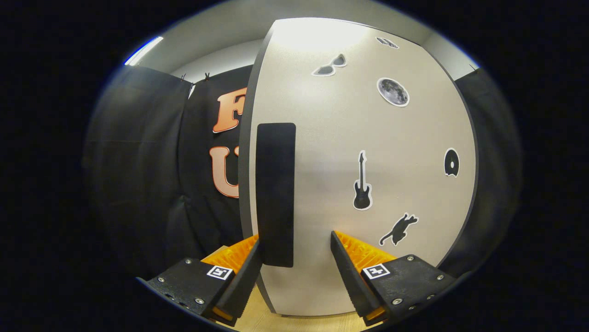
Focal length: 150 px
1. Roughly how far is the point at (x=207, y=225) from the point at (x=221, y=198) in the actual scene?
1. 27.4 centimeters 2. 42.0 centimeters
1.
2. Please tell me the depth of the point at (x=221, y=198) as seen from the camera.
1. 76.1 centimeters 2. 10.3 centimeters 3. 39.0 centimeters 4. 20.0 centimeters
1.
3. Estimate the real-world distance between the point at (x=224, y=217) and the point at (x=176, y=132).
1. 50.1 centimeters 2. 115.1 centimeters 3. 75.9 centimeters
3.
4. is the point at (x=224, y=217) closer than 180 centimeters to the camera
1. No 2. Yes
2.
5. Give an estimate of the distance between the point at (x=216, y=189) and the point at (x=239, y=64).
1. 98.2 centimeters 2. 151.2 centimeters
1.
6. Looking at this photo, what's the depth of the point at (x=176, y=132)?
1. 76.7 centimeters 2. 42.1 centimeters
1.
